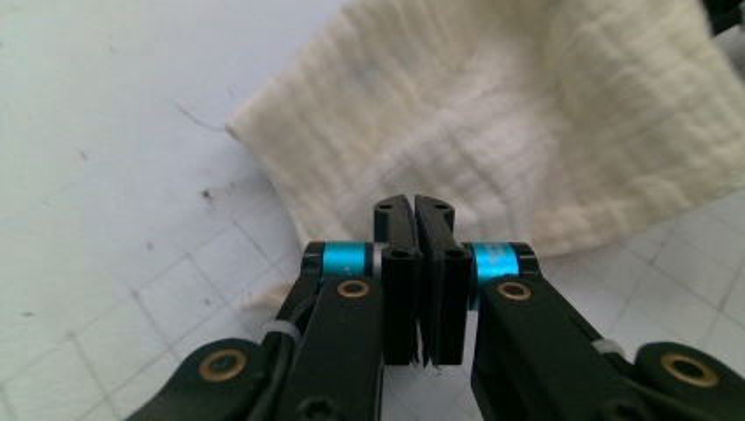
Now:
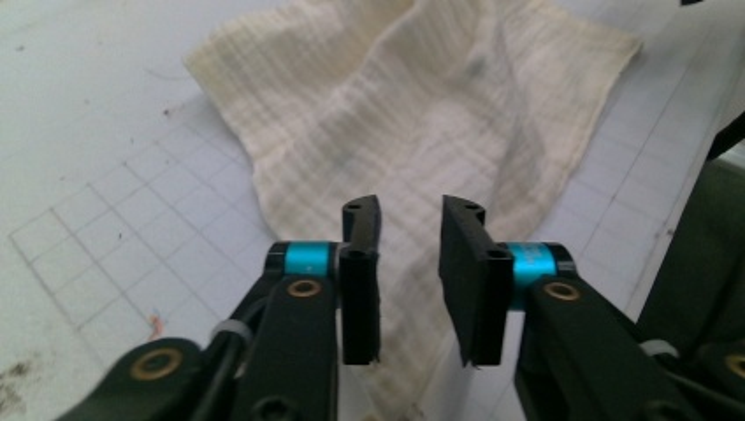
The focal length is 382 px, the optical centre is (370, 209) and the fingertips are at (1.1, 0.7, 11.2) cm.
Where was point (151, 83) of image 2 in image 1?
[185, 131]
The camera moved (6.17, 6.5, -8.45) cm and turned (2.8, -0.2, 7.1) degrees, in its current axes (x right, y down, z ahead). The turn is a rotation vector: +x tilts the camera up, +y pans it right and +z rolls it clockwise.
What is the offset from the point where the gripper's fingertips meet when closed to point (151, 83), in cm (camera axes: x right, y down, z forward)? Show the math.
Match in image 1: (185, 131)
Lens distortion: small
Corrected for the turn = (185, 131) rotated by (-2.8, 0.2, -7.1) degrees = (181, 173)
Disparity in y = 173 - 83 = 90 px
Pixels from centre = 173 - 209 = -36 px
Depth = (focal length * move down - pixels from centre * move ahead) / disparity = (382 * 6.5 - (-36) * (-8.45)) / 90 = (2483 - 304.2) / 90 = 2178.8 / 90 = 24.2 cm
Right of the camera ≈ -14.0 cm
Down from the camera ≈ -8.1 cm
Offset = (right, down, depth) - fingertips = (-14.0, -8.1, 24.2) - (1.1, 0.7, 11.2) = (-15.1, -8.8, 13.0) cm
Between the fingers? no
